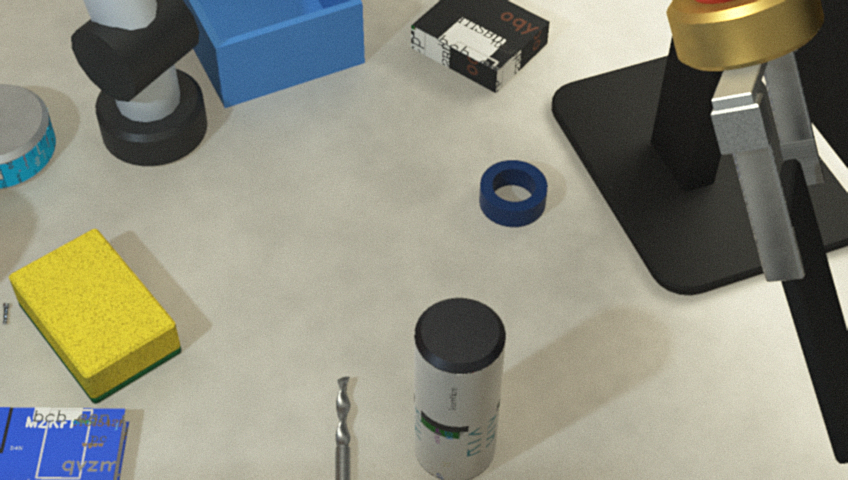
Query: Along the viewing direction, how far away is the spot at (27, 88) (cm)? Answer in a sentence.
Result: It's about 108.6 cm away.
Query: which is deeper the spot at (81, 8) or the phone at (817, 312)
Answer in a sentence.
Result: The more distant is the spot at (81, 8).
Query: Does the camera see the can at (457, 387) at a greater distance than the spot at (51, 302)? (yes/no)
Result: No.
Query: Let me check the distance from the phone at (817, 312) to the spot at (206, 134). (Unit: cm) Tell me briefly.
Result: Approximately 53.3 cm.
